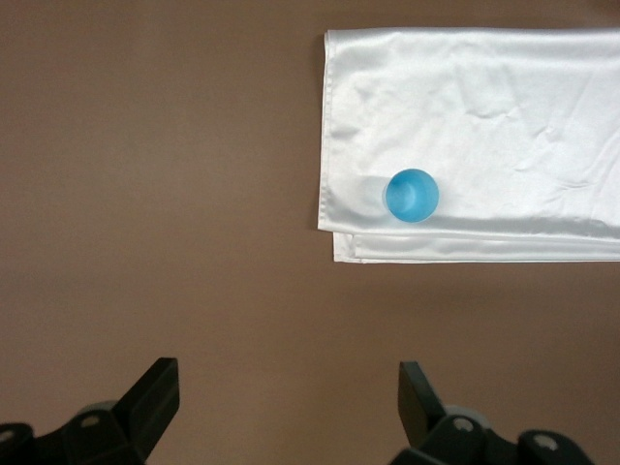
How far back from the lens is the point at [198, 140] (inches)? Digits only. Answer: 23.5
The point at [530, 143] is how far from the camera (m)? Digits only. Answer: 0.590
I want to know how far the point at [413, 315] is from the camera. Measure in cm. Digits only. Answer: 62.1
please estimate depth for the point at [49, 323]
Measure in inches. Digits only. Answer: 24.7
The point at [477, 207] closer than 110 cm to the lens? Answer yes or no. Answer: yes
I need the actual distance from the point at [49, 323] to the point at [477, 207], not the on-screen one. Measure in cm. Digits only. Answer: 73.2
